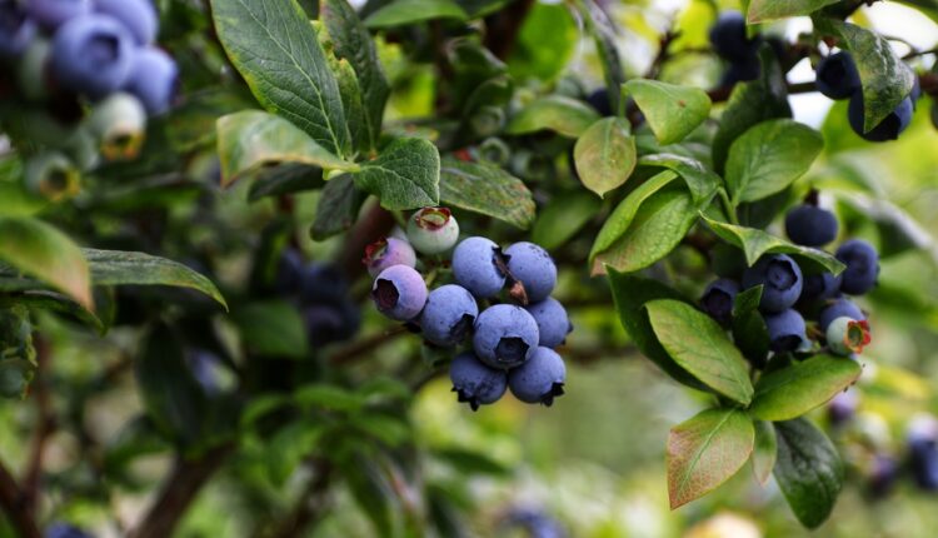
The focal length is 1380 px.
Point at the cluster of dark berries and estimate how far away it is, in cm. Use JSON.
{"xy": [477, 308], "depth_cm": 36.7}
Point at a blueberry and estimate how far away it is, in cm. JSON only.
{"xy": [91, 55], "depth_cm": 30.6}
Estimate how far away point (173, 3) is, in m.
0.47
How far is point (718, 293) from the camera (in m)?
0.40
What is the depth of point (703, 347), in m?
0.38
